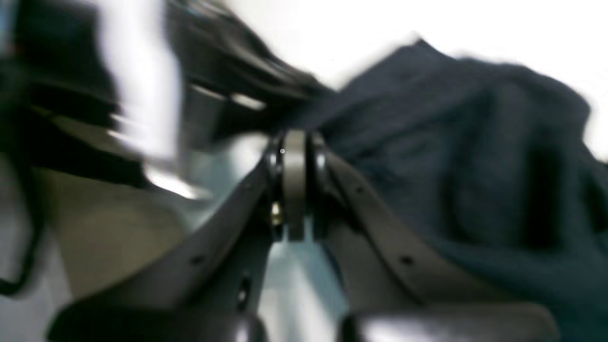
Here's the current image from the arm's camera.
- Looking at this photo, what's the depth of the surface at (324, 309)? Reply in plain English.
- Somewhere near 16.2 cm.
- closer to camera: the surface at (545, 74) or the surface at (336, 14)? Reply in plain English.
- The surface at (545, 74) is nearer.
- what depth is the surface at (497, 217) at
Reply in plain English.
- Somewhere near 15.0 cm.
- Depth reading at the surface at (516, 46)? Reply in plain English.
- 16.6 cm from the camera.
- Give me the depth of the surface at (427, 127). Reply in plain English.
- I'd estimate 16.8 cm.
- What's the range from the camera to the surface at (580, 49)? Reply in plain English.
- Looks like 15.8 cm.
